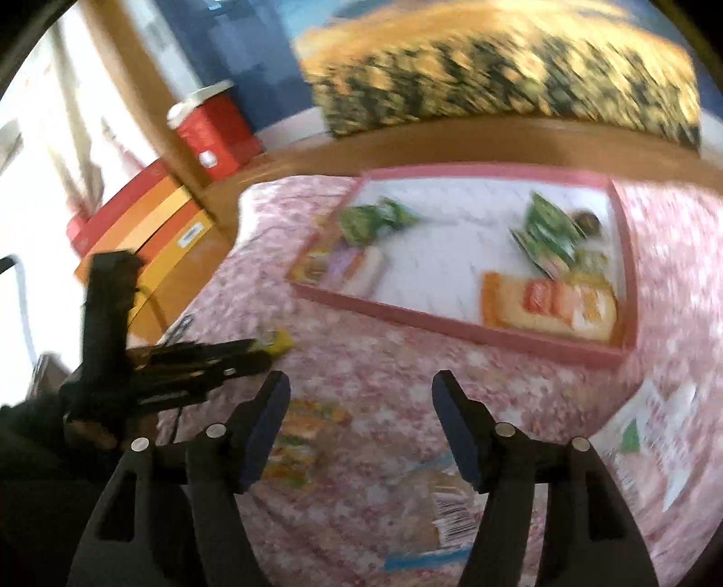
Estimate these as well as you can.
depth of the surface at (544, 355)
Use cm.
13.5 cm.
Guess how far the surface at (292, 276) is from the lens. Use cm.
25.0 cm.
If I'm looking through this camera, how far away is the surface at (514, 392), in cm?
13.7 cm.
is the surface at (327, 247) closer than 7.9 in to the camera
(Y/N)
N.
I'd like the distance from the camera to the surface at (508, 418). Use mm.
130 mm.
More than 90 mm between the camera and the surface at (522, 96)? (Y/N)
Y.
